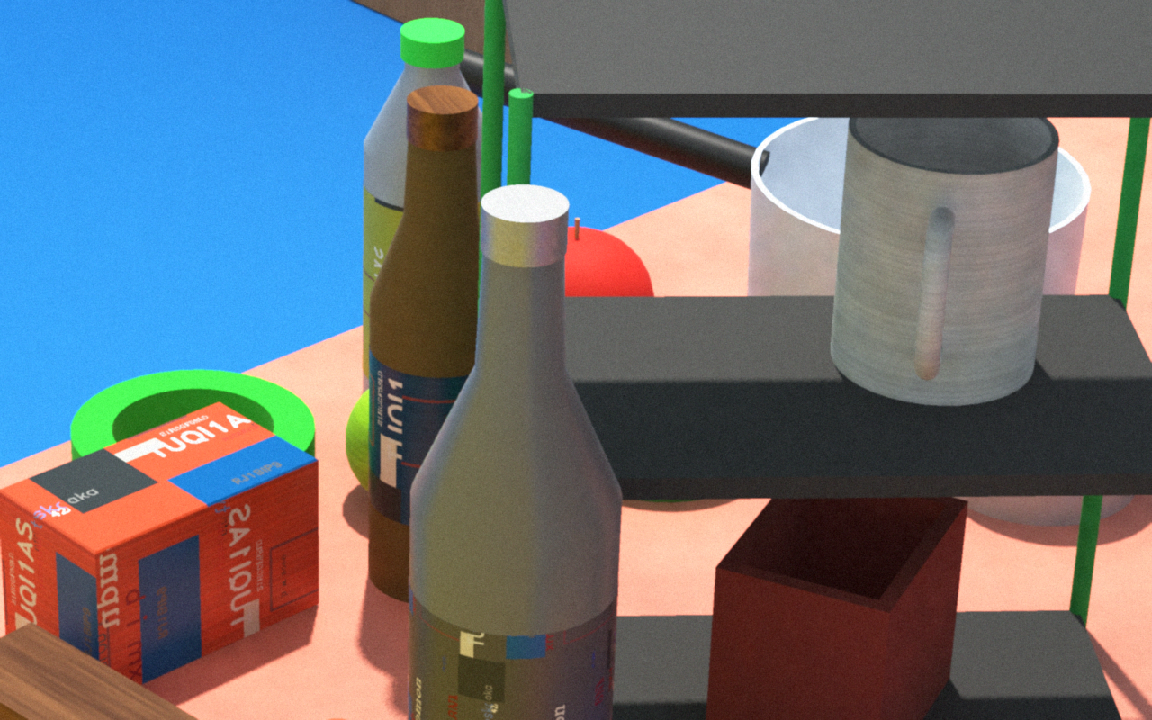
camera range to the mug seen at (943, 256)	4.0 ft.
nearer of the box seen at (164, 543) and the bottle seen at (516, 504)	The bottle.
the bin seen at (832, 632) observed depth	4.3 ft.
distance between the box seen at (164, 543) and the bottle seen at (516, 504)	0.9 ft.
